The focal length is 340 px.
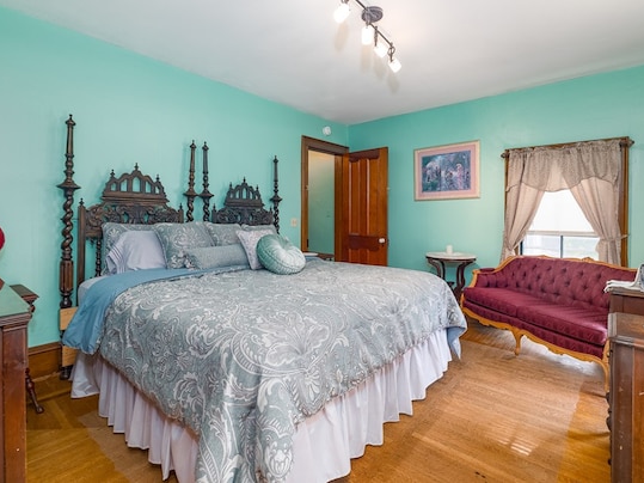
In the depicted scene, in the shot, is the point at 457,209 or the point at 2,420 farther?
the point at 457,209

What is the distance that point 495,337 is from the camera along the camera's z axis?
3.52 metres

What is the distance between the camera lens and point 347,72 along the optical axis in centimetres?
343

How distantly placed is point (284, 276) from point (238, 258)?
1.73ft

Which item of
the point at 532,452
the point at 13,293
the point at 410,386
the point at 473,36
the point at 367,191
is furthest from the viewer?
the point at 367,191

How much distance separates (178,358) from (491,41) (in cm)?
324

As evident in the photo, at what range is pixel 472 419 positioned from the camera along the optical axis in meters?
2.08

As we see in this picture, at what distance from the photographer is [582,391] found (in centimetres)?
241

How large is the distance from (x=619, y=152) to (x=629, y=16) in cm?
132

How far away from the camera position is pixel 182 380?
53.7 inches

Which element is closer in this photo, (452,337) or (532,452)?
(532,452)

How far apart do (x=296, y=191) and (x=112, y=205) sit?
7.36 ft

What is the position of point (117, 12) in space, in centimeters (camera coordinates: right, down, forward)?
(-147, -165, 247)

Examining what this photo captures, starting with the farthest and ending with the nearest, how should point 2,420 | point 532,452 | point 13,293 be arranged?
point 532,452
point 13,293
point 2,420

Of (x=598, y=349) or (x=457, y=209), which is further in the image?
(x=457, y=209)

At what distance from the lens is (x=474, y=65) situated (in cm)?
324

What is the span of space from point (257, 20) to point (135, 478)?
2.94 metres

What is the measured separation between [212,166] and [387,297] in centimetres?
249

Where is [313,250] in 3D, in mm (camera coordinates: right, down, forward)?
(-149, 162, 6158)

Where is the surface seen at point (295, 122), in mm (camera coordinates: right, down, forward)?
(-347, -1577, 4523)

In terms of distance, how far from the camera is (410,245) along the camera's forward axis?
15.8 ft

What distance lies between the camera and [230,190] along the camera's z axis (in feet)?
12.3

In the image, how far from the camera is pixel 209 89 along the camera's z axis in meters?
3.58
